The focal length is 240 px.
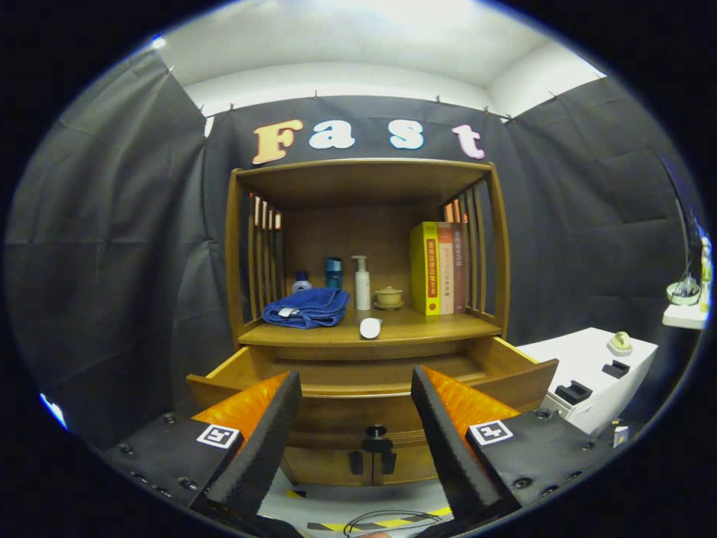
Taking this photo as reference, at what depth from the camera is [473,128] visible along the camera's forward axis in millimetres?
1287

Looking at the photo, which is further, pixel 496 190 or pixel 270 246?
pixel 270 246

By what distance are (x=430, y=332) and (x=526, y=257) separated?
1151 mm

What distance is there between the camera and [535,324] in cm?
127.3

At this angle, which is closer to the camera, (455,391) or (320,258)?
(455,391)

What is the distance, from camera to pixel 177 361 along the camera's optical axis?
34.52 inches

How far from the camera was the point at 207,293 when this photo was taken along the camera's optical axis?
110.9 centimetres

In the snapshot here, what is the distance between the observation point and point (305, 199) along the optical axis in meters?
0.775

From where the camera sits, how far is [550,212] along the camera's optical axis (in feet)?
3.937

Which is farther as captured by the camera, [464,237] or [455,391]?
[464,237]

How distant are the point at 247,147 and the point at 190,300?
104.7cm

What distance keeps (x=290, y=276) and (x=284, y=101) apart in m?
1.427

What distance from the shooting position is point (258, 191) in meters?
0.638

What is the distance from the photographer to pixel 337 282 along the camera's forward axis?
0.876 m

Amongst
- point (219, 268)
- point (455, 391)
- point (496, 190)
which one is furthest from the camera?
point (219, 268)

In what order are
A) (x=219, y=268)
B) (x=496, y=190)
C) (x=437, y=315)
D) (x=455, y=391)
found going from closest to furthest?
(x=455, y=391) < (x=496, y=190) < (x=437, y=315) < (x=219, y=268)

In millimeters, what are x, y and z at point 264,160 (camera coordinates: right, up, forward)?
(-539, 728, 1217)

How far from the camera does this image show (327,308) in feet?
2.105

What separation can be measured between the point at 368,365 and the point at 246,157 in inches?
54.68

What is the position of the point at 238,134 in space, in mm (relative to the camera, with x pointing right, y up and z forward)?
(-758, 997, 1196)

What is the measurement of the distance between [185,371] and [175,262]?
63.6 cm

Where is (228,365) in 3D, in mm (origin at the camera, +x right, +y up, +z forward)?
(-256, -214, 399)

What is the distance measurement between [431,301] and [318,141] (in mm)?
1192
